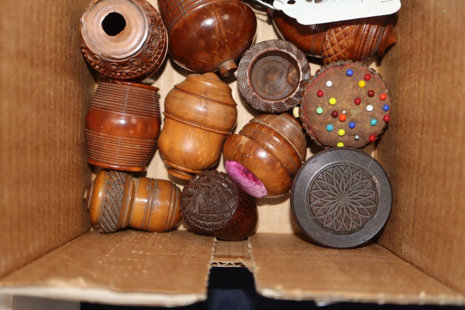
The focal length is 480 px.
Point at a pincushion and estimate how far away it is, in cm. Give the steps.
Pixel: (345, 105)
Endpoints: (302, 123), (386, 89)
Apparent size = √((386 − 302)² + (123 − 89)²) = 91 px
Actual size ≈ 4.6 cm
Depth = focal length × actual size ÷ apparent size = 480 × 4.6 ÷ 91 = 24.3 cm
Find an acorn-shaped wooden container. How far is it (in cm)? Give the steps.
Pixel: (339, 37)
Endpoints: (279, 33), (396, 40)
Apparent size = √((396 − 279)² + (40 − 33)²) = 117 px
Actual size ≈ 6.1 cm
Depth = focal length × actual size ÷ apparent size = 480 × 6.1 ÷ 117 = 25.0 cm
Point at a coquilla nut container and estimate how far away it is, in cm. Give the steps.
Pixel: (196, 124)
Endpoints: (179, 177), (212, 72)
Apparent size = √((212 − 179)² + (177 − 72)²) = 110 px
Actual size ≈ 5.6 cm
Depth = focal length × actual size ÷ apparent size = 480 × 5.6 ÷ 110 = 24.4 cm
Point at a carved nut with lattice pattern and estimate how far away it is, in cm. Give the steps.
Pixel: (132, 202)
Endpoints: (84, 197), (179, 208)
Apparent size = √((179 − 84)² + (208 − 197)²) = 96 px
Actual size ≈ 4.9 cm
Depth = focal length × actual size ÷ apparent size = 480 × 4.9 ÷ 96 = 24.5 cm
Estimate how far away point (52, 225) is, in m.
0.226
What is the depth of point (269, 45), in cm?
25.5
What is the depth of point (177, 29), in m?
0.241
